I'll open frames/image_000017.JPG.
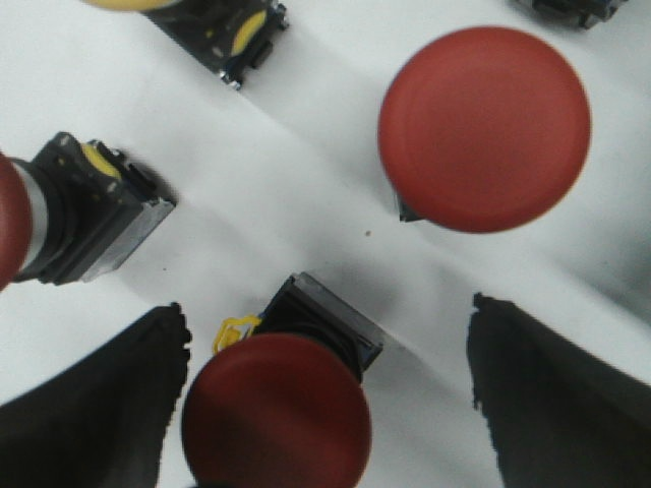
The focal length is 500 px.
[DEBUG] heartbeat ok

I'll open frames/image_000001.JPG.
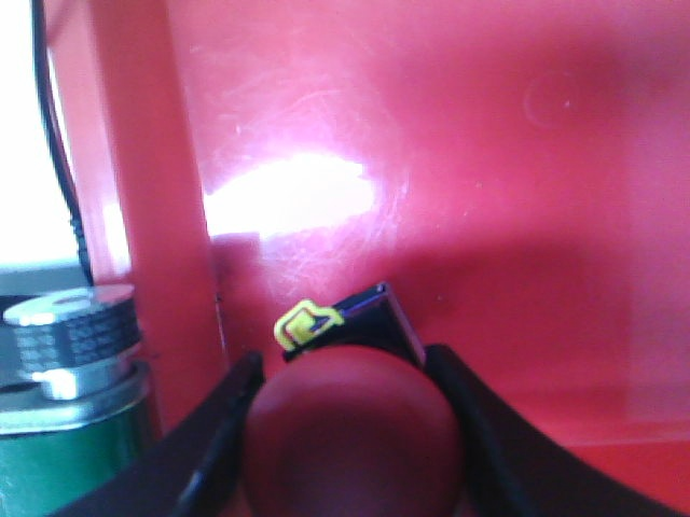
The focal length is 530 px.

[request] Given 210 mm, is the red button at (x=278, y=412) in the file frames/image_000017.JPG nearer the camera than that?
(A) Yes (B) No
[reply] A
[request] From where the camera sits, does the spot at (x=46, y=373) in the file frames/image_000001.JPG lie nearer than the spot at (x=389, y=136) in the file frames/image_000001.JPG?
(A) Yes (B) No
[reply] A
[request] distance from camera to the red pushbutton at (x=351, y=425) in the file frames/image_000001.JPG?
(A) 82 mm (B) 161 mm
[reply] A
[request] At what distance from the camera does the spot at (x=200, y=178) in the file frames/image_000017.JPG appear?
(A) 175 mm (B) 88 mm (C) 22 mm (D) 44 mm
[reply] A
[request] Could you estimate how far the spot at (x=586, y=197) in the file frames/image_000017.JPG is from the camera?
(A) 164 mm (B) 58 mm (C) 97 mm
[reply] A
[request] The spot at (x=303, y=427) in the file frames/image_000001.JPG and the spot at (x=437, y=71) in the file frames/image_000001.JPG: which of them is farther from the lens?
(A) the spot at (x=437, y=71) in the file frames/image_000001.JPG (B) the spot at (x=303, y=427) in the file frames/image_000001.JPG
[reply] A
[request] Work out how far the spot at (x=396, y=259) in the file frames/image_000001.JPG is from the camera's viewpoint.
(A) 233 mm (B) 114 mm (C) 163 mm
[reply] C
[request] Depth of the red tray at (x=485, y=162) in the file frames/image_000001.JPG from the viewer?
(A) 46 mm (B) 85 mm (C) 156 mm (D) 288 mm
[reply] C
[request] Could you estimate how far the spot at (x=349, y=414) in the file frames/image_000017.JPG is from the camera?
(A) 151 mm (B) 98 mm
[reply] B
